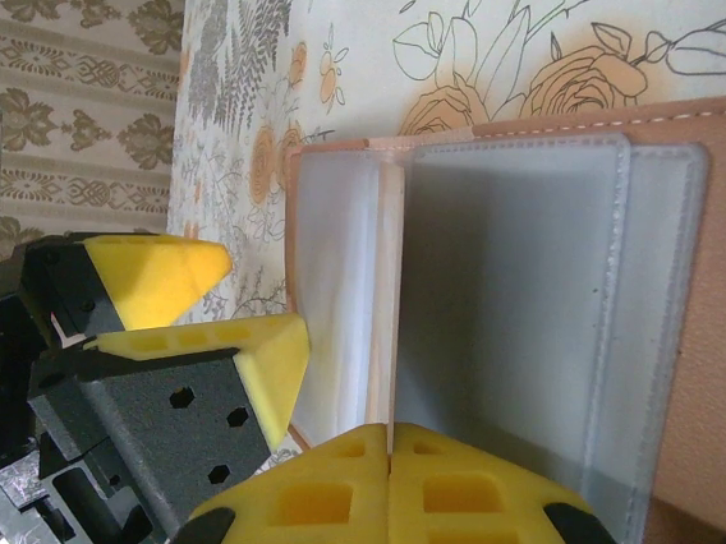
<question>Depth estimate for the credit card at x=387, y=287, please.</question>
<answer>13.1 cm</answer>
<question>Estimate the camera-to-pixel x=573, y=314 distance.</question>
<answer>7.7 cm</answer>
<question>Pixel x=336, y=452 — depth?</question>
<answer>8.1 cm</answer>
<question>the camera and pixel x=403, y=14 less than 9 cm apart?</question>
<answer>Nope</answer>
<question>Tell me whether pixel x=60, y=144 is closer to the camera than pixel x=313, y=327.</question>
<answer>Nope</answer>
